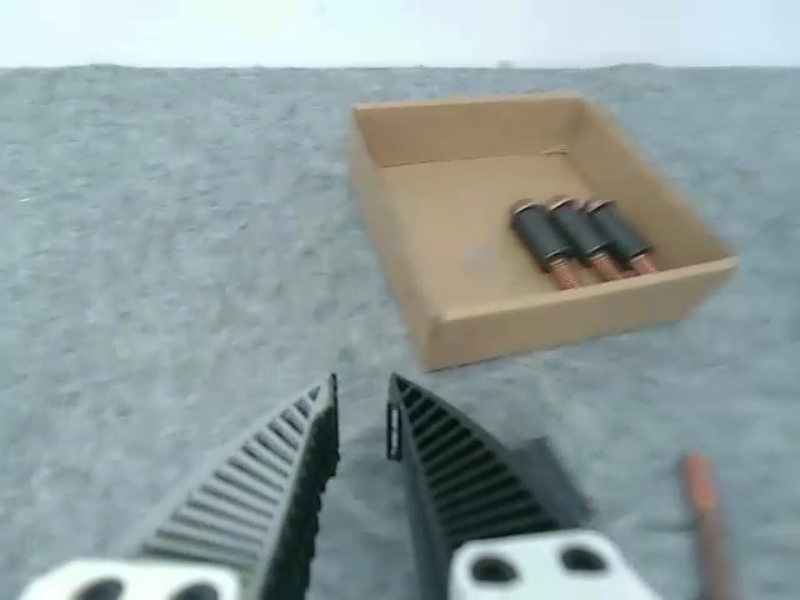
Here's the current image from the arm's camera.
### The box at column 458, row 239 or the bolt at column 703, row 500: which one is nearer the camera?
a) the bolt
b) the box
a

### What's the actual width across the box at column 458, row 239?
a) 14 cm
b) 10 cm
a

